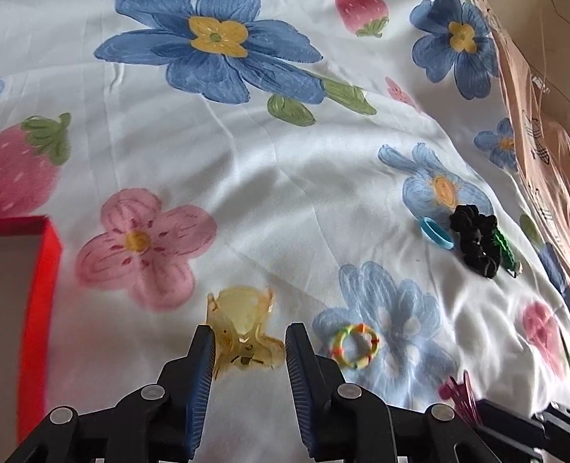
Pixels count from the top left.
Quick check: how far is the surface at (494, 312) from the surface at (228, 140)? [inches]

Best guess: 10.6 inches.

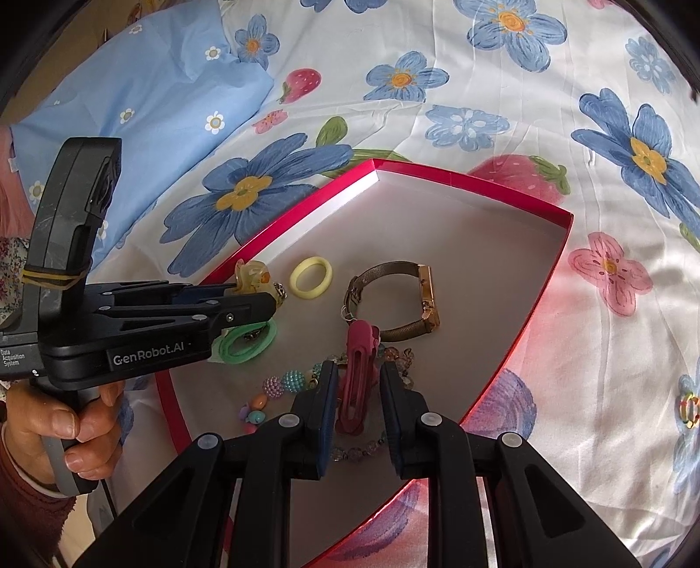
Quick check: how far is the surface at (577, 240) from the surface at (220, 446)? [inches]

Best guess: 10.2 inches.

